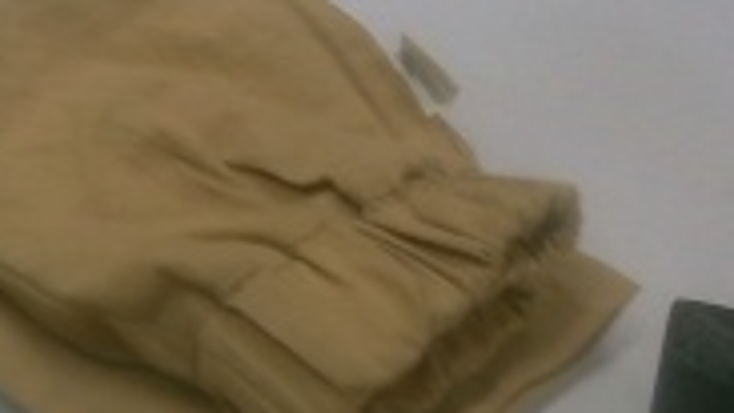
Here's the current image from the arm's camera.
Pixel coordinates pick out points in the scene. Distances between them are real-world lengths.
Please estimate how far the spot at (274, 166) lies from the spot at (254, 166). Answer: 0.6 cm
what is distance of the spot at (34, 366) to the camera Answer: 18.4 cm
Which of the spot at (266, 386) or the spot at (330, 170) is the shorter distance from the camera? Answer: the spot at (266, 386)
